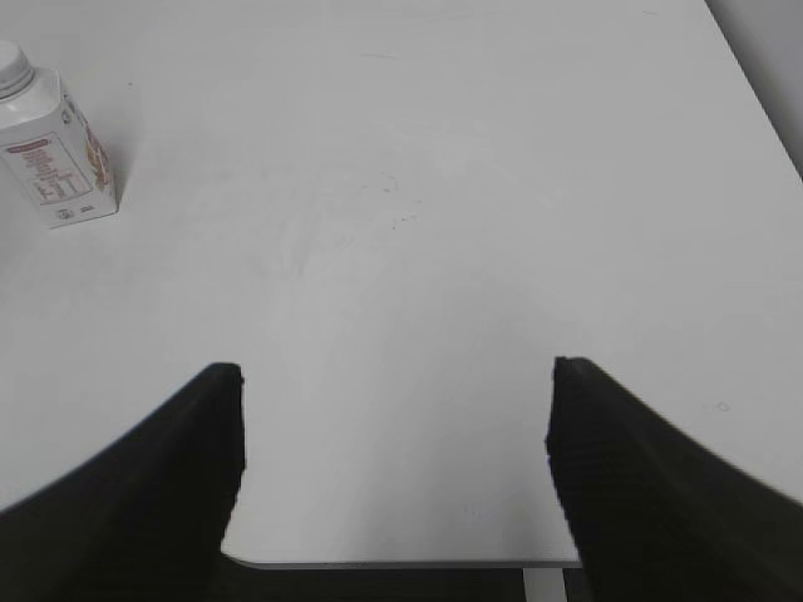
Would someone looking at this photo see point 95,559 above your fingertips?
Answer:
no
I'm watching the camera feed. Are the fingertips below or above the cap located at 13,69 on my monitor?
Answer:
below
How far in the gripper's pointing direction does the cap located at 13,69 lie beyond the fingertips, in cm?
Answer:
29.2
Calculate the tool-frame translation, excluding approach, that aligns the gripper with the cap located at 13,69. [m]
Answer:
left 0.222 and up 0.034
